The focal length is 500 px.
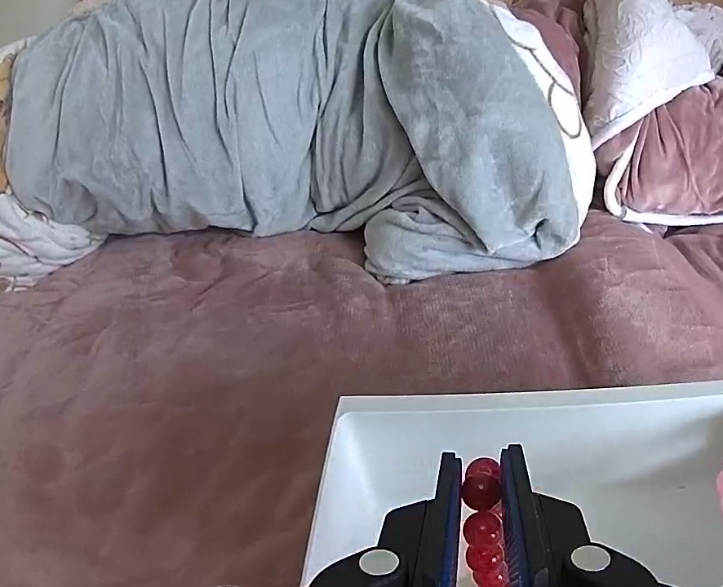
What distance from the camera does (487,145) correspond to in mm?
515

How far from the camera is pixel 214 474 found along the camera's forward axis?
40.5 centimetres

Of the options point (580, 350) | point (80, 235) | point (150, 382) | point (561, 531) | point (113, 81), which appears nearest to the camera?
point (561, 531)

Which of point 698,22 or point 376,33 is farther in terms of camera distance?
point 698,22

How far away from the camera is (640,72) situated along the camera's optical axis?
0.579 m

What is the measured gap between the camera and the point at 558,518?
0.276ft

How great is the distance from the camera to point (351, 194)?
674 mm

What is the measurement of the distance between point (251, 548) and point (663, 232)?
77.2cm

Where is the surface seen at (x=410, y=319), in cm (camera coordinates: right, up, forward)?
(5.3, -2.8, 53.6)

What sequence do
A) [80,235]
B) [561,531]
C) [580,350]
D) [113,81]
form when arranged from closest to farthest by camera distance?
[561,531] < [580,350] < [113,81] < [80,235]

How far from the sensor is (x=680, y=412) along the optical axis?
26.6 cm

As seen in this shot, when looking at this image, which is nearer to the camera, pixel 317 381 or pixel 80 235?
pixel 317 381

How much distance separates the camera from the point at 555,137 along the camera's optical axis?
1.673ft

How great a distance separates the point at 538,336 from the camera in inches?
18.62

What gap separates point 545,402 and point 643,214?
530 millimetres

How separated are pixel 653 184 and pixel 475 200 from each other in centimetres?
32.6

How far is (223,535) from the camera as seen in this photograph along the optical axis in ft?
1.157

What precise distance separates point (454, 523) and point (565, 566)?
2.7cm

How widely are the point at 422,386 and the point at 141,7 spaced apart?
677 mm

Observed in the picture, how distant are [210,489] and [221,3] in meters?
0.631

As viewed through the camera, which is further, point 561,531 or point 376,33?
point 376,33

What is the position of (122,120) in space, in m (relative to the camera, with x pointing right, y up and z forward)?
(-0.340, 0.240, 0.612)

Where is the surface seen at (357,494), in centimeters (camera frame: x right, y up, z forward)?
(-0.7, -13.6, 32.4)
